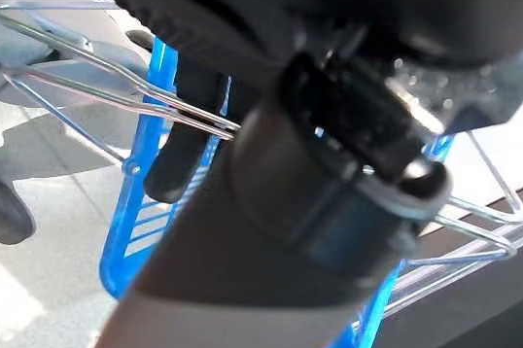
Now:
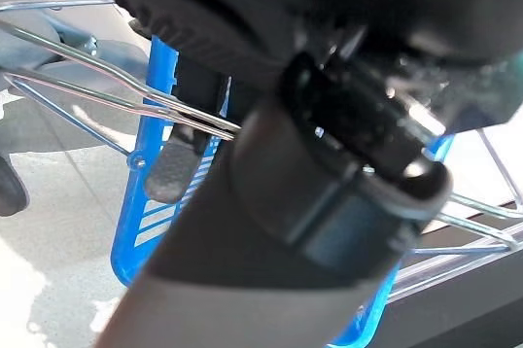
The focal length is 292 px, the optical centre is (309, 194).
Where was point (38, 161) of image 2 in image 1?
[42, 186]
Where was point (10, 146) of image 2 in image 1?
[13, 172]
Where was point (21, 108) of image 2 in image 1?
[22, 133]
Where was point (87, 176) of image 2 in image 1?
[94, 196]
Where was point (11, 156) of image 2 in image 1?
[14, 182]
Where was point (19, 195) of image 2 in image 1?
[25, 222]
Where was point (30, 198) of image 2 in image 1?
[36, 224]
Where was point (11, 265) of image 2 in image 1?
[22, 296]
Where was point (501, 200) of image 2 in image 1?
[518, 185]
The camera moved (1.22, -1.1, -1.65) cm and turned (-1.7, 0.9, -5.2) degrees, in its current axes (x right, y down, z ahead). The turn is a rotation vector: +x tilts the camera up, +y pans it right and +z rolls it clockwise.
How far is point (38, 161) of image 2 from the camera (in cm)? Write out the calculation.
In image 1: (42, 186)
Lens distortion: small
Corrected for the turn = (42, 186) rotated by (1.7, -0.9, 5.2) degrees = (35, 152)
Shift in y = 152 - 161 = -9 px, too small to triangulate
Depth ≈ 43.0 cm
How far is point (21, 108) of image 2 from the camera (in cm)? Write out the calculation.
In image 1: (22, 133)
Lens distortion: small
Corrected for the turn = (22, 133) rotated by (1.7, -0.9, 5.2) degrees = (18, 96)
Shift in y = 96 - 108 = -12 px
Pixels from centre = 96 - 194 = -98 px
Depth = (focal length * move down - pixels from centre * move ahead) / shift = (292 * (-1.1) - (-98) * (-1.65)) / (-12) = (-321.2 - 161.7) / (-12) = -482.9 / (-12) = 40.2 cm
